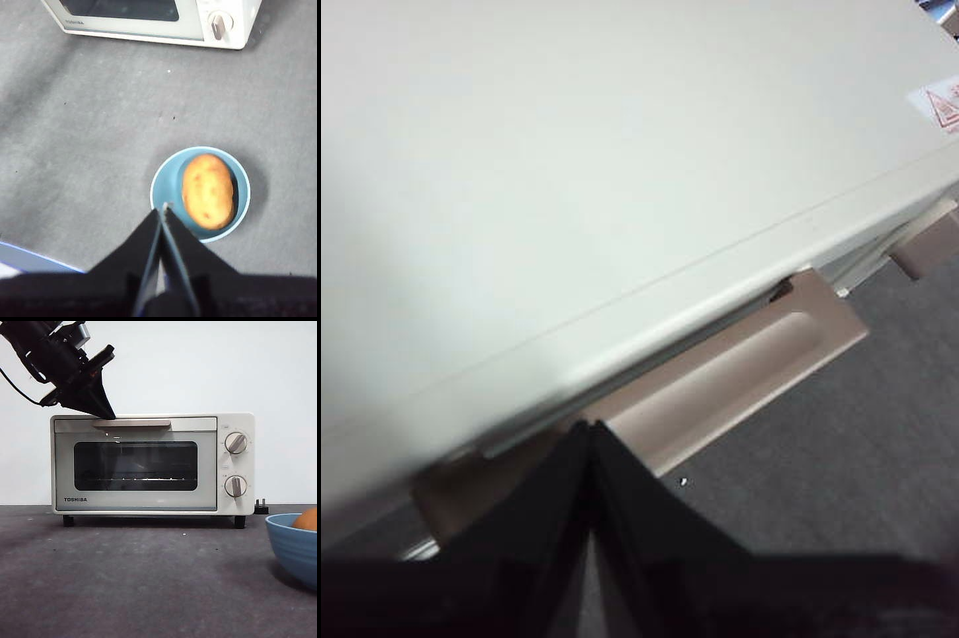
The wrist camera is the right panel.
jaw alignment to the handle at 739,374 - Right: 38 mm; up: 2 mm.
the handle at 739,374 axial distance ahead of gripper - 39 mm.
